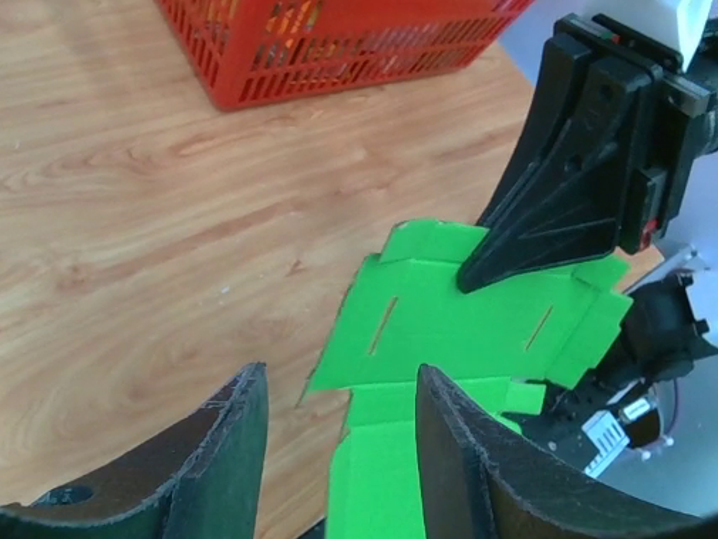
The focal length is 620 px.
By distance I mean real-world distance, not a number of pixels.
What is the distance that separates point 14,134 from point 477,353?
44.4 cm

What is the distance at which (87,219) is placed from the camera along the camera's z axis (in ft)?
1.724

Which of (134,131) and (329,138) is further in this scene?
(329,138)

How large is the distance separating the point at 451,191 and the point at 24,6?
483mm

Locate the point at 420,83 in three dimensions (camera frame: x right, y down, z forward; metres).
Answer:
(0.078, -0.238, 0.800)

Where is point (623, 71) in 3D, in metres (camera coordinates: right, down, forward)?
(0.105, -0.078, 0.250)

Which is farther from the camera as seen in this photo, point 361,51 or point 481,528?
point 361,51

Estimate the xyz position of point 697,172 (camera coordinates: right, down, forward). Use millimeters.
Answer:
(460, -131, 848)

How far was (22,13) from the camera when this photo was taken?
59.6 cm

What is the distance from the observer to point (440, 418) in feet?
0.359

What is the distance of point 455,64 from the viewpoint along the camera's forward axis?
811mm

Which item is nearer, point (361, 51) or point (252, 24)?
point (252, 24)

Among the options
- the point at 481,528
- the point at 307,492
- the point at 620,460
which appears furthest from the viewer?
the point at 620,460

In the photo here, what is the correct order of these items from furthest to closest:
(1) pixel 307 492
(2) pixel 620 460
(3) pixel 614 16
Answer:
(2) pixel 620 460, (1) pixel 307 492, (3) pixel 614 16

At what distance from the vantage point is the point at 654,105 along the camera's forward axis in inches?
10.08

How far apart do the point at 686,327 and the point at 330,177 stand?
0.378 metres

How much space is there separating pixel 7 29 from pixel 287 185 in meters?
0.300

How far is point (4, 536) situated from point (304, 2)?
22.04 inches

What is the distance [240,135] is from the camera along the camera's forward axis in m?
0.639

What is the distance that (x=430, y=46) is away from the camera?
0.728 meters

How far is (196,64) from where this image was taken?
2.072ft

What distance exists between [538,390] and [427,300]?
0.133m

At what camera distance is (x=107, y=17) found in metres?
0.638
